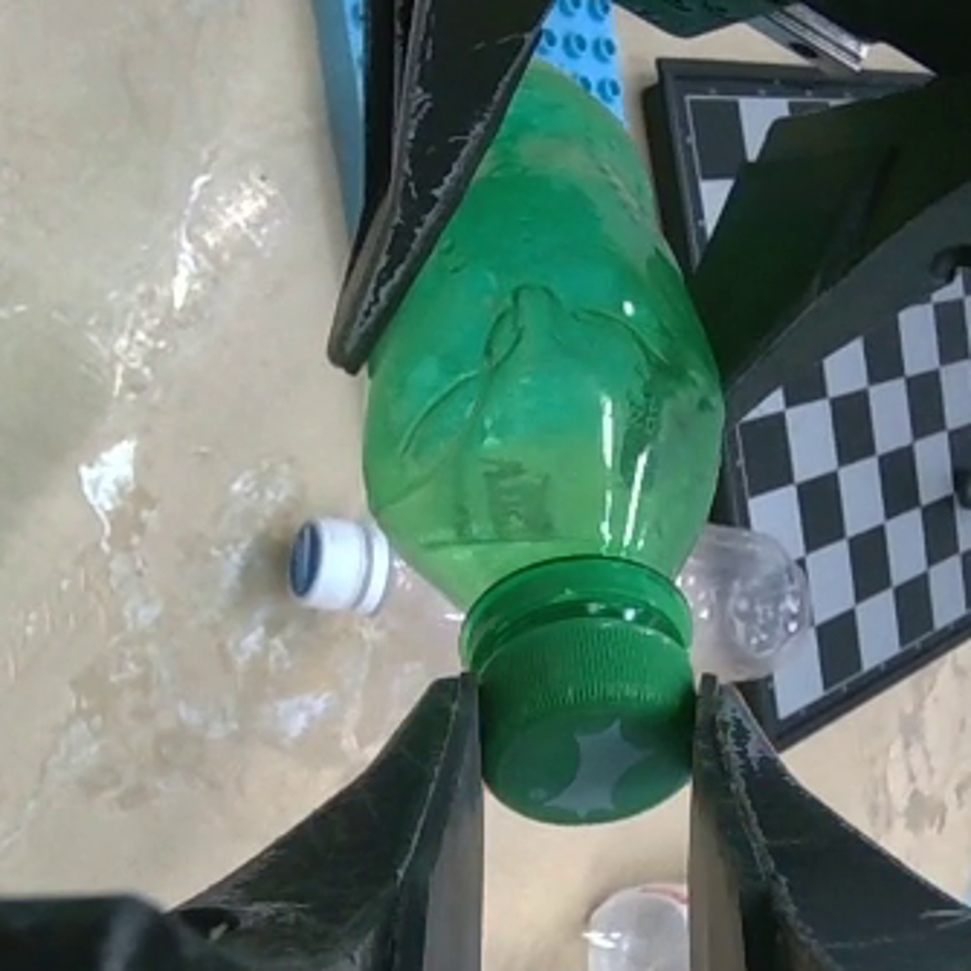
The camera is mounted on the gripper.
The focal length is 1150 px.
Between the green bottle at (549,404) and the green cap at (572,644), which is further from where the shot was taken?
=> the green bottle
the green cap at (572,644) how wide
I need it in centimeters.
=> roughly 2.6cm
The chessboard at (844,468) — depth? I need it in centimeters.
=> roughly 57.3cm
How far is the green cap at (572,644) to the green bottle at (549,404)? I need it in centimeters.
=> roughly 4.1cm
